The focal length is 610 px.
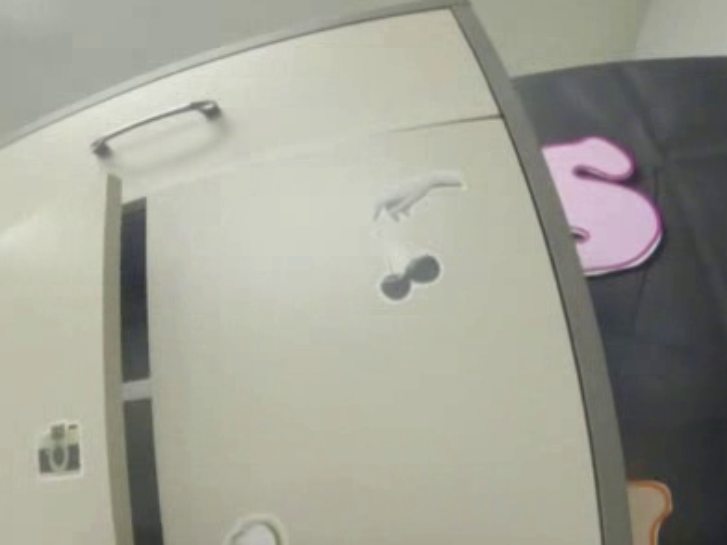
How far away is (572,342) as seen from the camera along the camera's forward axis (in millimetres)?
318

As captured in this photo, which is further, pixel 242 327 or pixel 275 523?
pixel 242 327

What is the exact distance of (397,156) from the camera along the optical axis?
401 mm

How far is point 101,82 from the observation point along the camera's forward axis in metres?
1.368

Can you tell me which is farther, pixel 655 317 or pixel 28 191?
pixel 655 317

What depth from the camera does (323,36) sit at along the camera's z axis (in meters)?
0.480

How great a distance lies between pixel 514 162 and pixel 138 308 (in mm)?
287

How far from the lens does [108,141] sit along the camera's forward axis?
0.483 meters

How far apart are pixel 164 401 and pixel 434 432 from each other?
0.598 feet

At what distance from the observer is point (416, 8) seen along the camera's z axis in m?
0.479

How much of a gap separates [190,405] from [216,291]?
0.087 m

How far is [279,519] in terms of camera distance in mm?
317

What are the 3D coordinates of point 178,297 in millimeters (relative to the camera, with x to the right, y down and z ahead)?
(-126, 16, 398)

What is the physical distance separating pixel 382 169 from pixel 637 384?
1.474 feet

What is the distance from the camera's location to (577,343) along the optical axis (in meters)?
0.315

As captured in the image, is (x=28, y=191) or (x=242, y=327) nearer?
(x=242, y=327)

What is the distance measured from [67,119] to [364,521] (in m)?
0.485

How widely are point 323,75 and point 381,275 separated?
21.0cm

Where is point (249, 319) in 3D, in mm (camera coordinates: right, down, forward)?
(-72, 33, 374)

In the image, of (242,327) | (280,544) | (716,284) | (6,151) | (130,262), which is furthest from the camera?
(716,284)

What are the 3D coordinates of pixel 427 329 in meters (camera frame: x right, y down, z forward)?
(0.037, 0.036, 0.341)

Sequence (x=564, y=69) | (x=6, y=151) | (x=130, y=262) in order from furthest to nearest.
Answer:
(x=564, y=69), (x=6, y=151), (x=130, y=262)

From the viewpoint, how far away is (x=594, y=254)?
0.720 metres
